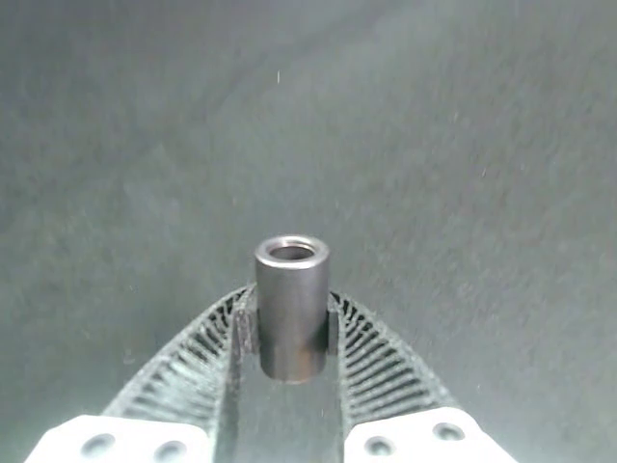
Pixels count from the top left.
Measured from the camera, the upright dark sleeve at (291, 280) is 11.2 centimeters away.
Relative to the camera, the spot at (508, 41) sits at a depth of 25.6 centimeters.
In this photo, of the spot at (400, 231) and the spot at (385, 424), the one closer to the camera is the spot at (385, 424).
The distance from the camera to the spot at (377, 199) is 22.2 centimeters.
